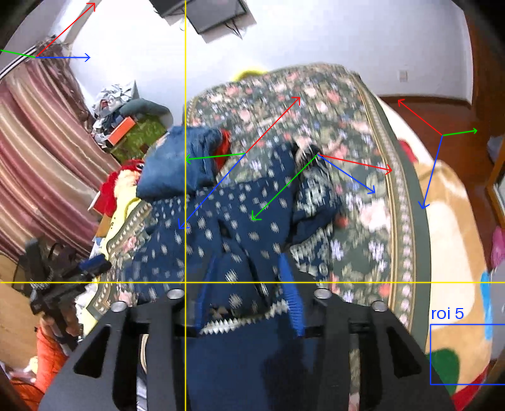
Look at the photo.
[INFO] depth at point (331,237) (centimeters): 25.5
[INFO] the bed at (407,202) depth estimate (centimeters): 22.9
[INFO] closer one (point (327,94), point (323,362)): point (323,362)
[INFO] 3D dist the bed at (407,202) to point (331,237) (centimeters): 14.5
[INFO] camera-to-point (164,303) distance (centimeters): 6.9
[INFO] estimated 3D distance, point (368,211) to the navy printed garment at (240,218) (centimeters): 20.1
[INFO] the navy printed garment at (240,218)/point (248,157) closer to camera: navy printed garment at (240,218)
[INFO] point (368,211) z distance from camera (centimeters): 26.5
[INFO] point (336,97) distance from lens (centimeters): 47.6
